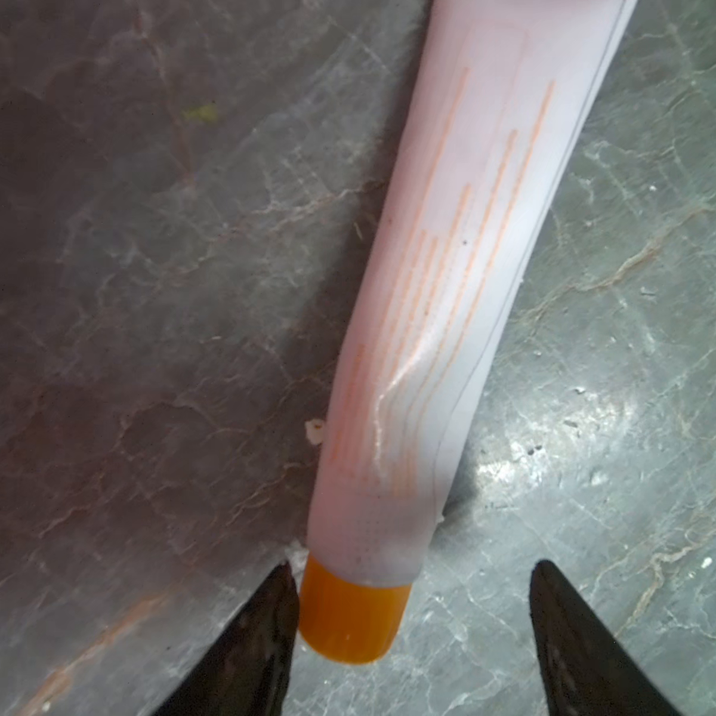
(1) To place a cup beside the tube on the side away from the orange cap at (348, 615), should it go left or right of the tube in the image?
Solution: right
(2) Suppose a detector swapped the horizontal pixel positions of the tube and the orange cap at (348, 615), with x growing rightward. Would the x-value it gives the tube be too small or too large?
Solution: too small
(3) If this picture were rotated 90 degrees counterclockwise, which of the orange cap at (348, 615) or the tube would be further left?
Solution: the tube
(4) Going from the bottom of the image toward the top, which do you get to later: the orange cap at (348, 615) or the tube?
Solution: the tube
